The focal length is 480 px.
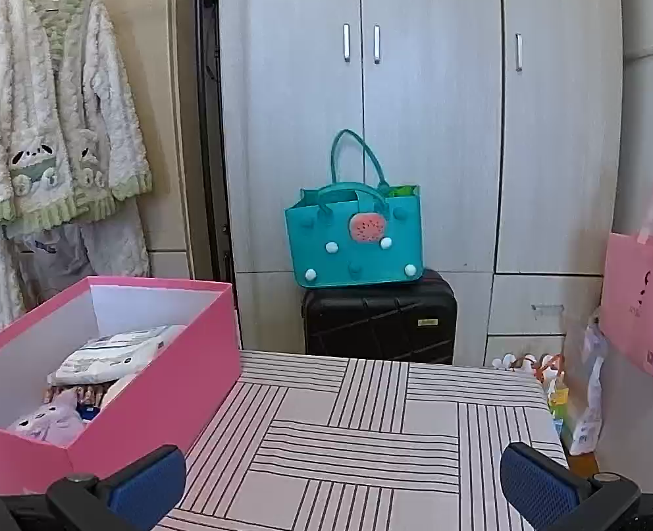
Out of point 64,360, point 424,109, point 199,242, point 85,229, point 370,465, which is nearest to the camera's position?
point 370,465

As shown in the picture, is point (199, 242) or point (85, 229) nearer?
point (85, 229)

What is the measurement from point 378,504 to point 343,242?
0.78 m

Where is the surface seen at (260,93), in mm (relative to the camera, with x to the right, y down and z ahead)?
(-165, -435, 1176)

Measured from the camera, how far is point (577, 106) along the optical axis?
1121 mm

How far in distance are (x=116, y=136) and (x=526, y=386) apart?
3.715 ft

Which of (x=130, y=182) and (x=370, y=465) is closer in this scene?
(x=370, y=465)

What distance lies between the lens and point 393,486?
371mm

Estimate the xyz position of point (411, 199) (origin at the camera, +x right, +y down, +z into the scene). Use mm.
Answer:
(182, -145, 1058)

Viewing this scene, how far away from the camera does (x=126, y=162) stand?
120.3cm

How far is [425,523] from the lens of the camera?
329mm

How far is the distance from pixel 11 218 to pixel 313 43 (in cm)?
80.2

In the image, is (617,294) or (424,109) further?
(424,109)

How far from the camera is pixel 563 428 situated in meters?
1.26

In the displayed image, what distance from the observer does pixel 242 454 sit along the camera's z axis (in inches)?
16.26

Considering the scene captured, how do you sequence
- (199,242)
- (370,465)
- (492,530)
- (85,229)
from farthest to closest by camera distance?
(199,242) > (85,229) > (370,465) > (492,530)

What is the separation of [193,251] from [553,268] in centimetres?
104.5

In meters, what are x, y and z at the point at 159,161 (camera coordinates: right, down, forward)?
(-0.480, -0.311, 1.352)

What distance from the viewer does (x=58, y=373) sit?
454 millimetres

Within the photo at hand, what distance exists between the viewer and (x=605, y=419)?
3.807 feet

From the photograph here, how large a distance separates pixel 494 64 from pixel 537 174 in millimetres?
305

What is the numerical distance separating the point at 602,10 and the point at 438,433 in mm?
1213

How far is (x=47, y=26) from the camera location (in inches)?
36.85
